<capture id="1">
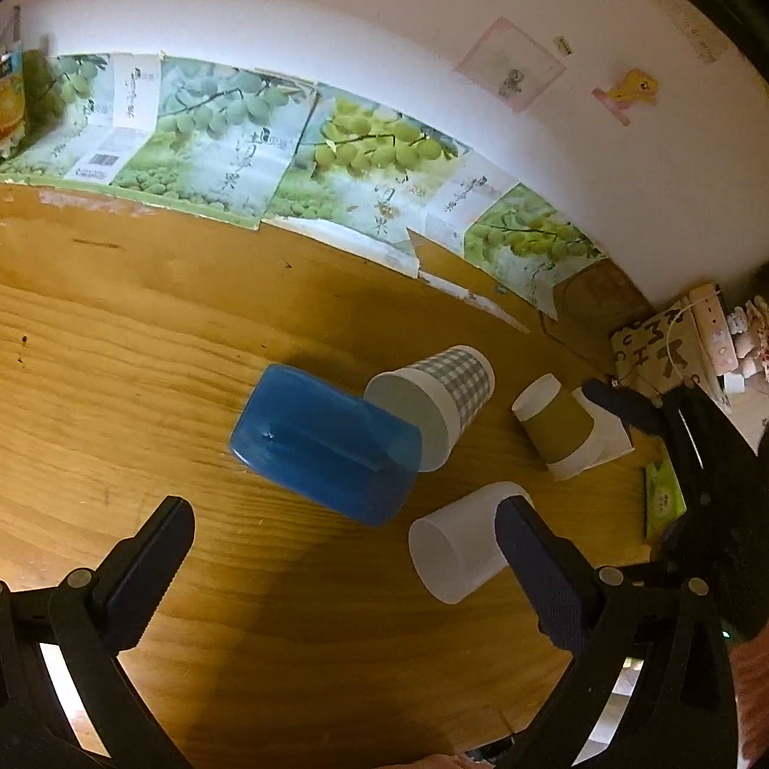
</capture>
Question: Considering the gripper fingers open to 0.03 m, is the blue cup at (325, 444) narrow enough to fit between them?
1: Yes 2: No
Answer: 2: No

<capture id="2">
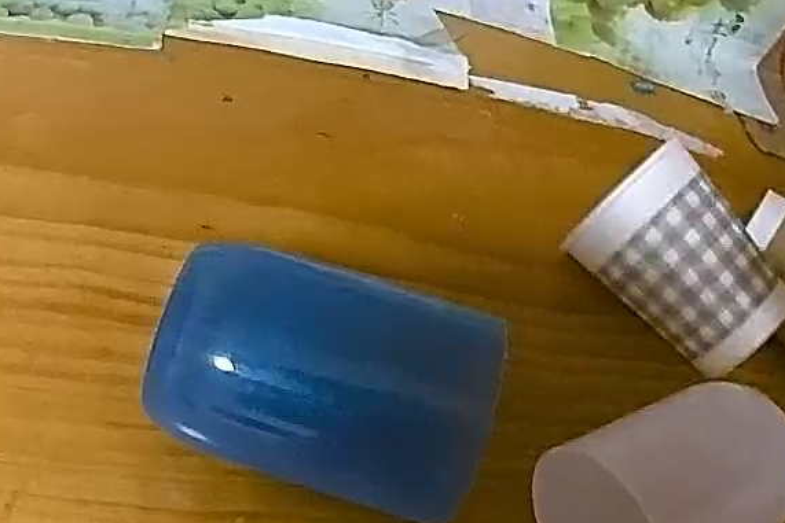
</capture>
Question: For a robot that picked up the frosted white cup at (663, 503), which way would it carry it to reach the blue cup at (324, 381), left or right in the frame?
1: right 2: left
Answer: 2: left

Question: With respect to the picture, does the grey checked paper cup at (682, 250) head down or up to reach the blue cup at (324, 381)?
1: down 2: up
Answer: 1: down

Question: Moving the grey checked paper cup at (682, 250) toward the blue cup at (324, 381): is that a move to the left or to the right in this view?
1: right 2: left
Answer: 2: left

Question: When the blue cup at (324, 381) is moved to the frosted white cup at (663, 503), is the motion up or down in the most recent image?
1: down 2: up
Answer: 1: down

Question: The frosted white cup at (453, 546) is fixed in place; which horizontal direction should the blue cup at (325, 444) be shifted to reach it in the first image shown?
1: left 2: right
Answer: 2: right

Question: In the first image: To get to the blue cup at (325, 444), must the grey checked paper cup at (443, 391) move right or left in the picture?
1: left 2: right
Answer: 1: left

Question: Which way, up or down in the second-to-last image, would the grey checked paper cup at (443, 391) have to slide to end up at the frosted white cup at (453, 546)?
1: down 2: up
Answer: 1: down

